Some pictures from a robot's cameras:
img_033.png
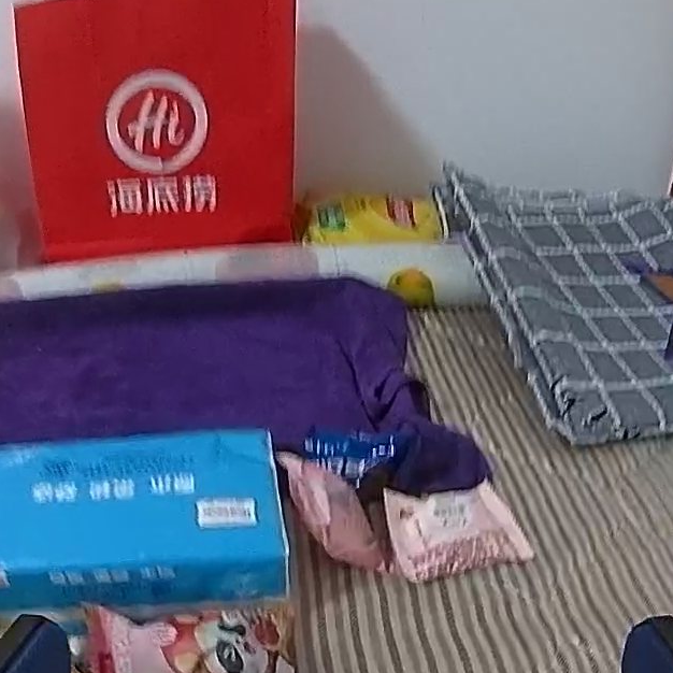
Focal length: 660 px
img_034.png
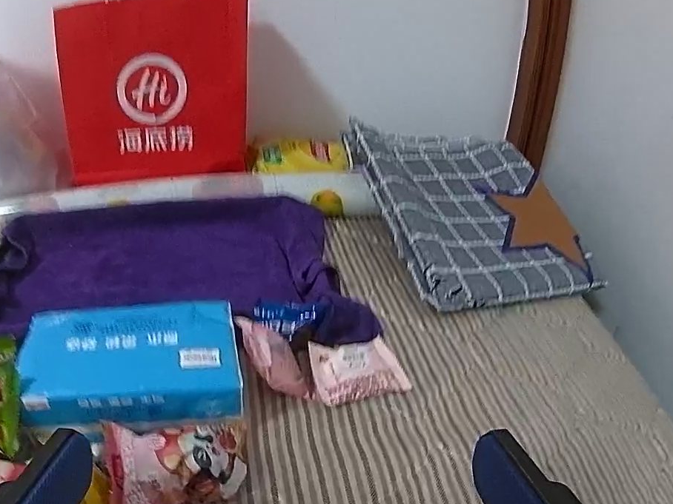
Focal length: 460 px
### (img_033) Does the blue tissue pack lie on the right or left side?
left

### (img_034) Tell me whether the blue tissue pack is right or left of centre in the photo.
left

